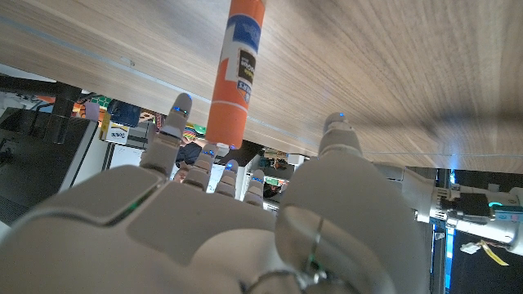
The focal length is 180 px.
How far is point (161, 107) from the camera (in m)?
0.50
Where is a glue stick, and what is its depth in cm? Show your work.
Pixel: (235, 69)
Edges: (217, 68), (254, 75)
Size in the image = sqrt((254 - 217)^2 + (75 - 68)^2) = 38 px
Real size ≈ 2.6 cm
Depth = focal length * real size / size in the image = 180 * 2.6 / 38 = 12.3 cm
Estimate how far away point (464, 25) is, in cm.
12.4
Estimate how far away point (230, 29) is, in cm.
13.2
